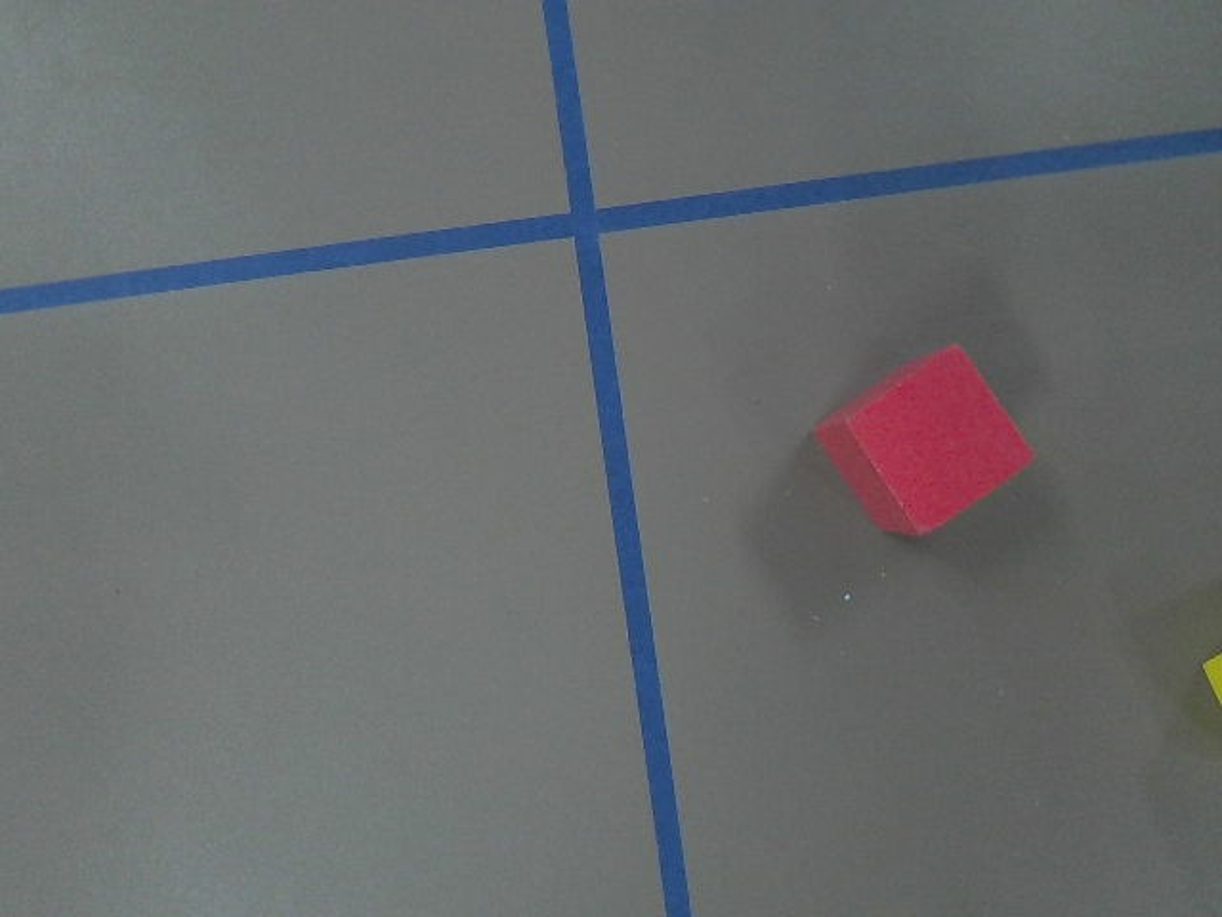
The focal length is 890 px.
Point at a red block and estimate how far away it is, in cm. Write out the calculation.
Pixel: (927, 444)
Opposite edges: (855, 490), (996, 396)
Size in the image = sqrt((996 - 855)^2 + (490 - 396)^2) = 169 px
Actual size ≈ 6.2 cm
Depth = focal length * actual size / size in the image = 890 * 6.2 / 169 = 32.7 cm
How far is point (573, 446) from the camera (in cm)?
35.6
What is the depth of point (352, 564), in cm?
35.5
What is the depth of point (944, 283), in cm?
35.9
